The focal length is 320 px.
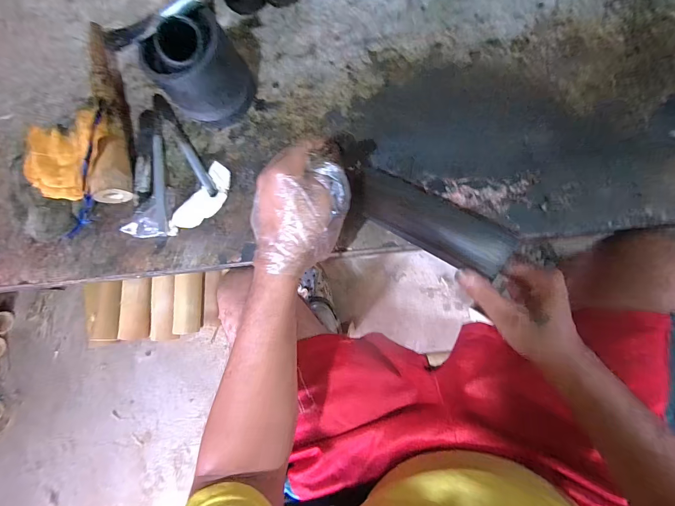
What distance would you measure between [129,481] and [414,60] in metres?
1.323

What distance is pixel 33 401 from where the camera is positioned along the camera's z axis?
40.69 inches

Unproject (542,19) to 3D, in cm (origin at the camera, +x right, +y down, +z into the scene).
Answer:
(25.8, -29.5, 40.6)

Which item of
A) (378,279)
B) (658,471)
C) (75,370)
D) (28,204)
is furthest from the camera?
(75,370)

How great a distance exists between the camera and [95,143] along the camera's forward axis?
0.417 meters

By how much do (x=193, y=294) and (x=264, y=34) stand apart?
64.6cm

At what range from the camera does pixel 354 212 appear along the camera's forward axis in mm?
402

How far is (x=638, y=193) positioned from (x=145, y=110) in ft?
2.149

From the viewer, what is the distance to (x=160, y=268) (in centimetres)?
45.3

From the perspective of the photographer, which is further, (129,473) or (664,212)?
(129,473)

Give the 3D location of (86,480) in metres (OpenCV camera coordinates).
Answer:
(-0.756, 0.684, 0.969)

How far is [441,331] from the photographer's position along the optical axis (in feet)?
2.906

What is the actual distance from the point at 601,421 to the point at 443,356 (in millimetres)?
240

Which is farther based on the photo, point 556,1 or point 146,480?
point 146,480

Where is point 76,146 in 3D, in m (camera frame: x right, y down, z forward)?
(-0.355, -0.145, 0.438)

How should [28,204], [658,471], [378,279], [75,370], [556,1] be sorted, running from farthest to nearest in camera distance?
[75,370] > [378,279] > [28,204] > [556,1] > [658,471]

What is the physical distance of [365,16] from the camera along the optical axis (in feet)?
1.464

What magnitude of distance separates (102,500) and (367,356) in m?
1.087

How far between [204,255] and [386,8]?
0.422 meters

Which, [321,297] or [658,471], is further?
[321,297]

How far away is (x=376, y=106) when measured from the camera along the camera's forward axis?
425mm

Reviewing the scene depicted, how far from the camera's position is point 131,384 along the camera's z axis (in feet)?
3.300

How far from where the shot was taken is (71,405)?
100.9 cm
